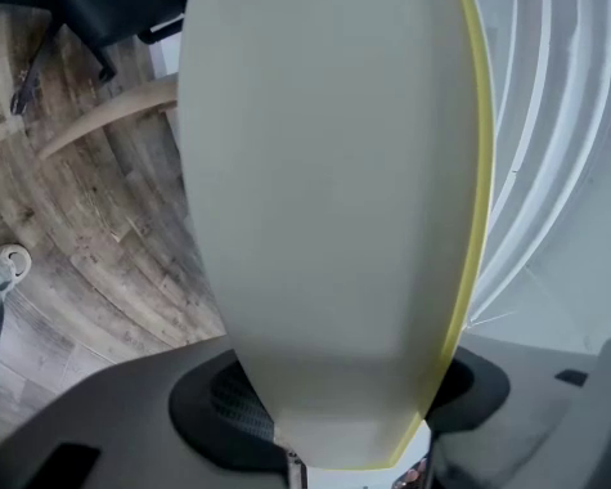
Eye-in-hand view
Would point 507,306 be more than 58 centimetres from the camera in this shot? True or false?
True
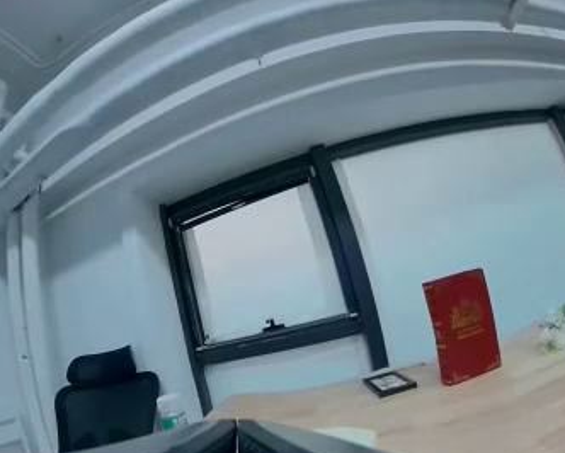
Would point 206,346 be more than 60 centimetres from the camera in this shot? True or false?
True
